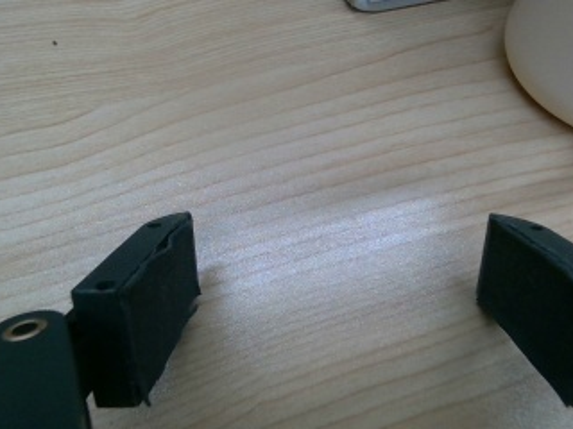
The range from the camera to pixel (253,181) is 12.2 cm.
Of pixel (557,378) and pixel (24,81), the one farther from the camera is pixel (24,81).
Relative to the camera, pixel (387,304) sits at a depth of 10.3 cm.
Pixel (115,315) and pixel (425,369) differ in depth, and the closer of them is pixel (115,315).
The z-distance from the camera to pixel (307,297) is 10.4 cm.
